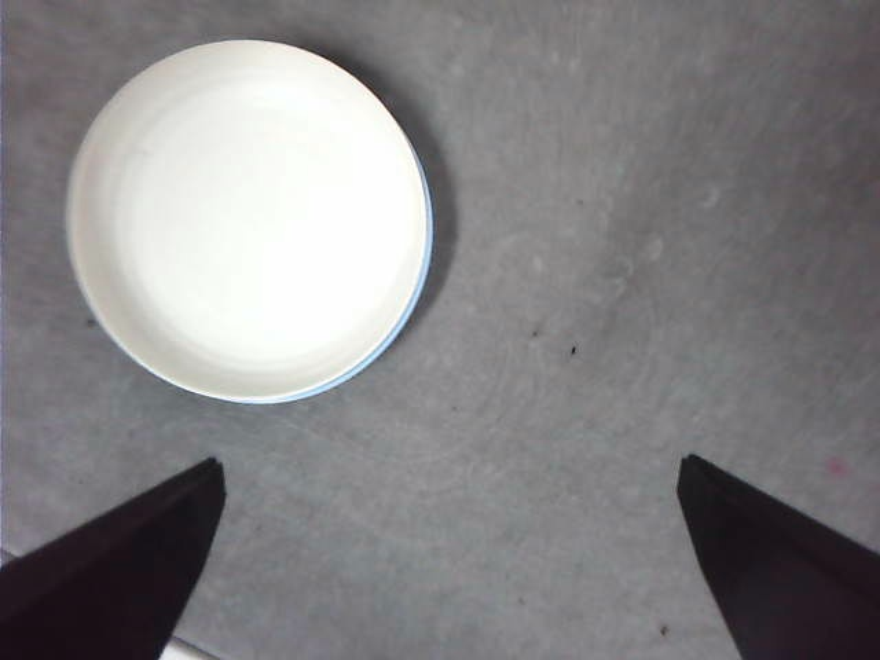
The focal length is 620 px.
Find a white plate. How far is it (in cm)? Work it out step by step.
Location: (244, 216)
Opposite edges: (118, 92), (380, 354)
Size in the image = √((380 − 118)² + (354 − 92)²) = 371 px
Physical size ≈ 21.5 cm
Distance = focal length × physical size / size in the image = 620 × 21.5 / 371 = 35.9 cm
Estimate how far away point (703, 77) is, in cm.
36.5
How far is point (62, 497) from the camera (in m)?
0.387
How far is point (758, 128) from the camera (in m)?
0.361
